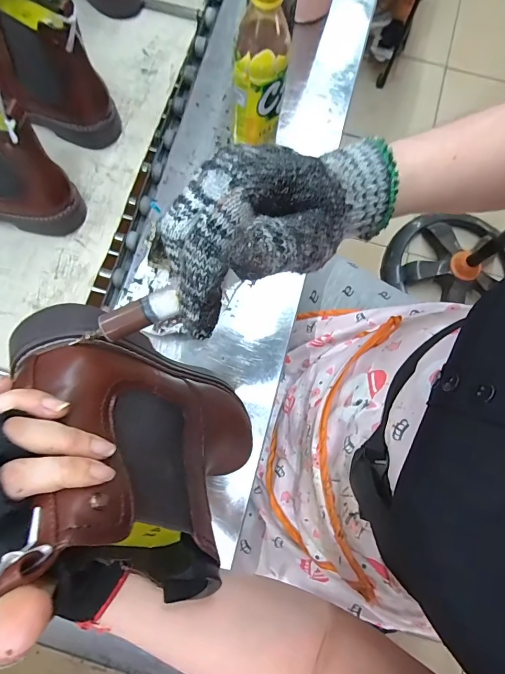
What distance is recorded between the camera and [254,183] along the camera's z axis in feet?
0.624

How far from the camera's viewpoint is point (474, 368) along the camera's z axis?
0.680 feet

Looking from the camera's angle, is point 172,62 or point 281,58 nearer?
point 281,58

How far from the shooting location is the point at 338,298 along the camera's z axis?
0.530 m

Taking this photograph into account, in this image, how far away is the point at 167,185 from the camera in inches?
21.00

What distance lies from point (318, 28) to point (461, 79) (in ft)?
3.893

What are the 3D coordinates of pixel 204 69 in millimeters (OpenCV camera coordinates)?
(-71, -386, 574)

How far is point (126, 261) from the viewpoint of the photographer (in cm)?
54.5

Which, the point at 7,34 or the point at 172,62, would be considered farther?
the point at 172,62

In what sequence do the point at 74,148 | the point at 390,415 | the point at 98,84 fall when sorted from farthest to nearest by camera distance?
the point at 74,148 > the point at 98,84 > the point at 390,415

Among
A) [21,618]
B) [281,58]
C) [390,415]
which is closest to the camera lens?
[21,618]

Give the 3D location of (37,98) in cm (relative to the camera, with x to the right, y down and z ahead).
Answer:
(-28.3, -31.1, 51.3)

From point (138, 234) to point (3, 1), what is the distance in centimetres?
27.6

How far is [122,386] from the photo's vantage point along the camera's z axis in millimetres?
247

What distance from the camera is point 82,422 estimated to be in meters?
0.207

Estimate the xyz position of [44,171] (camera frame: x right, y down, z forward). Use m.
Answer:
(-0.244, -0.191, 0.450)

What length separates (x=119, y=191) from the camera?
559mm

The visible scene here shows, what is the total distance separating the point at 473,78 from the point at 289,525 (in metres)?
1.733

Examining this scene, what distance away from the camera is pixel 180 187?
0.535 m

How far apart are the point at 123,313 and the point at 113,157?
0.442 metres

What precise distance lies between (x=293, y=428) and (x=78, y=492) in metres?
0.322

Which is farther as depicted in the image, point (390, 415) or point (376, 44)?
point (376, 44)

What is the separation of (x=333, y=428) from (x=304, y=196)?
24.1 centimetres
